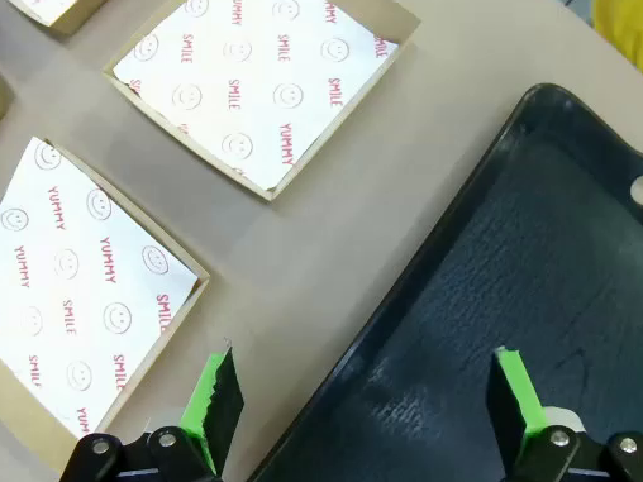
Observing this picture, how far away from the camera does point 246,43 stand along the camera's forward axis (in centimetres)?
26.9

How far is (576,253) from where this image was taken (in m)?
0.26

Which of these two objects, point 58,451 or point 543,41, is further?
point 543,41

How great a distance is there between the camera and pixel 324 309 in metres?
0.25

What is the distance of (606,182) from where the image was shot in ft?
0.88

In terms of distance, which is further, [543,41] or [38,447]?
[543,41]

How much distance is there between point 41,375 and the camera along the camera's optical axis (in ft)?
0.77

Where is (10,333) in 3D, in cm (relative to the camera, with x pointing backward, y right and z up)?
(-23.8, -19.5, -5.7)

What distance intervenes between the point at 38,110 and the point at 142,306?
6.00 inches

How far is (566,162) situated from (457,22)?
123mm

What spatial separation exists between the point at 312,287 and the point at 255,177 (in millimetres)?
70

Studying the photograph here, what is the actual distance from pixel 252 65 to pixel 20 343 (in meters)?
0.23

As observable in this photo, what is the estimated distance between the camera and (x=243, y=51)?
0.27 meters

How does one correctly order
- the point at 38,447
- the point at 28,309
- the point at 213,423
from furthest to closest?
the point at 28,309 → the point at 38,447 → the point at 213,423

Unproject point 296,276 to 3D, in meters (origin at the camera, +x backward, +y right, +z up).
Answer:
(-0.254, -0.014, -0.020)

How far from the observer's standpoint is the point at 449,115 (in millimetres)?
274

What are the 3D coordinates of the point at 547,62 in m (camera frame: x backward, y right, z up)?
(-0.287, 0.162, 0.130)

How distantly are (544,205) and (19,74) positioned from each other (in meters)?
0.37

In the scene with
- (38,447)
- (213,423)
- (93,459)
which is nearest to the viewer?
(93,459)

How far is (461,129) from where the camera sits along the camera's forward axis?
0.27 metres

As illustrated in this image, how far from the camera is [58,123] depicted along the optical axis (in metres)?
0.26

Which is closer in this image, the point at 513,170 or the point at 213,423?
the point at 213,423

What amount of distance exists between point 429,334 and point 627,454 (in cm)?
17.2
